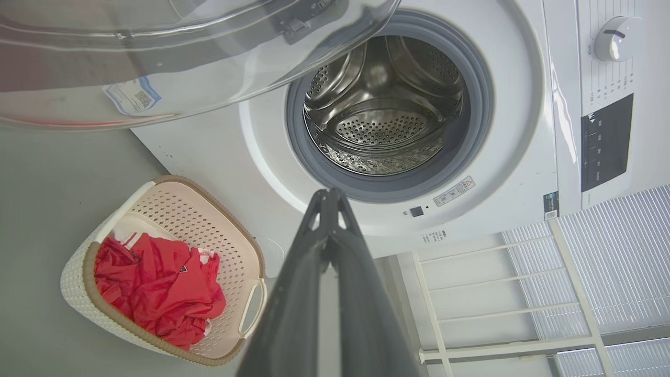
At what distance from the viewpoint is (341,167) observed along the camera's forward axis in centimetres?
56.5

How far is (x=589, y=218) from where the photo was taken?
140.0 centimetres

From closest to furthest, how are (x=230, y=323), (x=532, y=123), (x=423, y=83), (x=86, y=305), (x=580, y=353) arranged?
(x=86, y=305) → (x=532, y=123) → (x=230, y=323) → (x=423, y=83) → (x=580, y=353)

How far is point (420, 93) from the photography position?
76.1 centimetres

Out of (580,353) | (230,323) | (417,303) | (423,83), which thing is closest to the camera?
(230,323)

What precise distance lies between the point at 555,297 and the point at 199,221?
1.901m

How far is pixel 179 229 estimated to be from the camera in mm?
542

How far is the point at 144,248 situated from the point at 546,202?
0.736m

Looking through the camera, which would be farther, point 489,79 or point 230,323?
point 230,323

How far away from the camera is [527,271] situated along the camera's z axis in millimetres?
1543

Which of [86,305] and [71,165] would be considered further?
[71,165]

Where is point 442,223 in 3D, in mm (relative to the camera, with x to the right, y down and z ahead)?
(228, 89, 537)

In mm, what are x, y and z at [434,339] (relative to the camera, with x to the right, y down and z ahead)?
(706, 1095, 1761)

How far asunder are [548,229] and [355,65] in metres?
1.565

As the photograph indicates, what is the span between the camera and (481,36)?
1.175ft

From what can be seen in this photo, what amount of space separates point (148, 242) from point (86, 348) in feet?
0.584

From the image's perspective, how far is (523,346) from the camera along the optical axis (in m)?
1.474

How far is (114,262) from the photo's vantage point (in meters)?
0.415

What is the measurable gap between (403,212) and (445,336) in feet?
5.427

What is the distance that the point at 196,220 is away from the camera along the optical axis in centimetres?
53.0

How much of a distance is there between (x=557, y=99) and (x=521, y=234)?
150.4cm

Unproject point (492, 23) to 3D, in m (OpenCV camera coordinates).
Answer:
(0.220, -0.217, 0.345)

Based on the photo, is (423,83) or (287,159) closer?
(287,159)
